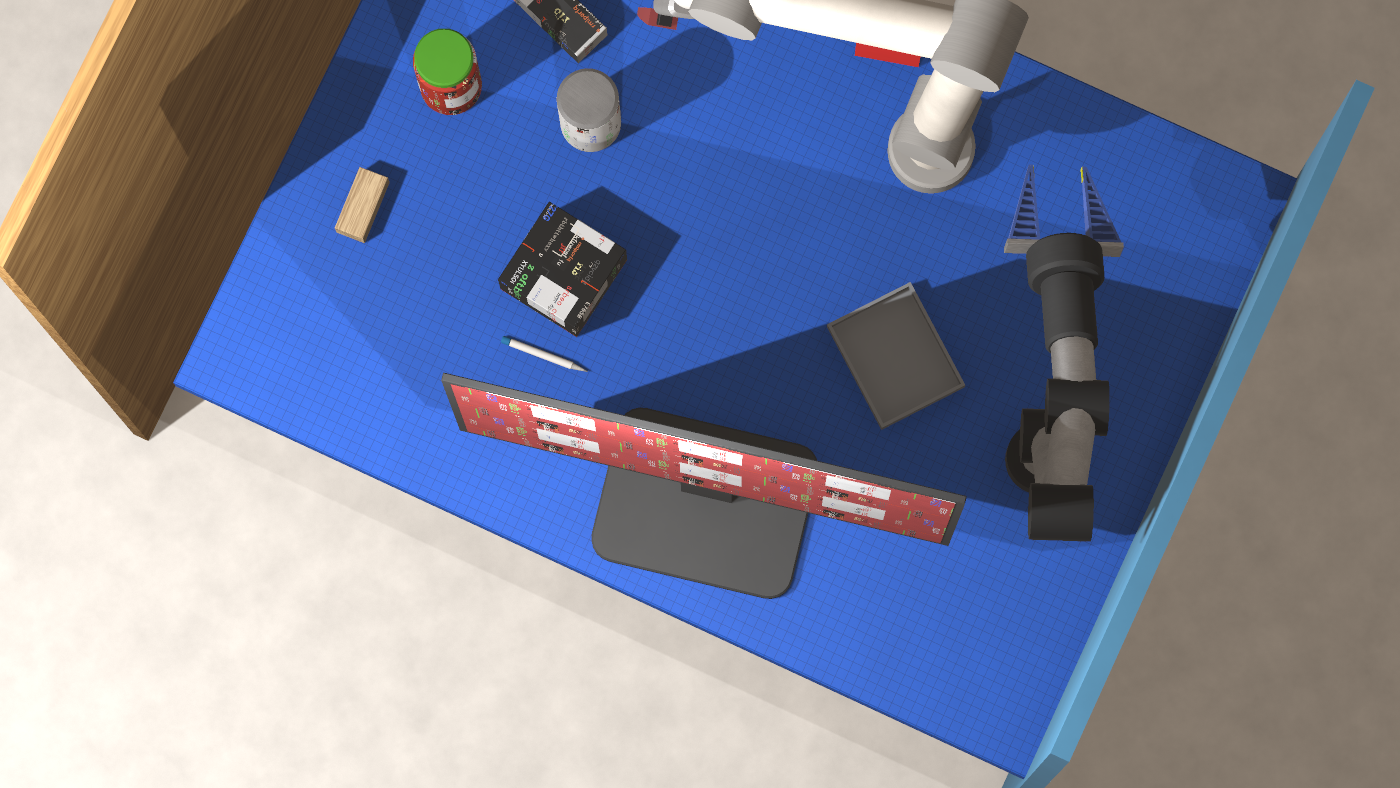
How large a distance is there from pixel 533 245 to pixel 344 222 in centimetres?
21.0

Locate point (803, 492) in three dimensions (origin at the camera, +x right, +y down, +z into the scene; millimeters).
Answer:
(104, 99, 4538)

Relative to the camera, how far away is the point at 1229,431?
5555 mm

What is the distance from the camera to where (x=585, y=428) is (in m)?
4.46

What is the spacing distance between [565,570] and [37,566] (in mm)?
648

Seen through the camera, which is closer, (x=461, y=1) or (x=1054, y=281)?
(x=1054, y=281)

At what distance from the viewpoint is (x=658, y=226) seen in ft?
16.00

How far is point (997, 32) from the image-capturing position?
4.32 m

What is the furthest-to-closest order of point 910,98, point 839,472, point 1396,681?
point 1396,681 > point 910,98 > point 839,472

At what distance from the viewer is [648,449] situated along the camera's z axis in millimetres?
4501

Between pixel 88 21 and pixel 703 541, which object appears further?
pixel 88 21

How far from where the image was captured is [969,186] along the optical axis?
16.021 ft

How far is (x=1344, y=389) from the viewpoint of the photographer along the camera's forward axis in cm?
556.2

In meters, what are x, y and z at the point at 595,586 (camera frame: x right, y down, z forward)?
(-0.128, 0.236, 5.527)

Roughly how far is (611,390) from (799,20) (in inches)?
23.99

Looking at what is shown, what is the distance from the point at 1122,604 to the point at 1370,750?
3.953ft

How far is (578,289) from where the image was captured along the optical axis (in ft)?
15.77
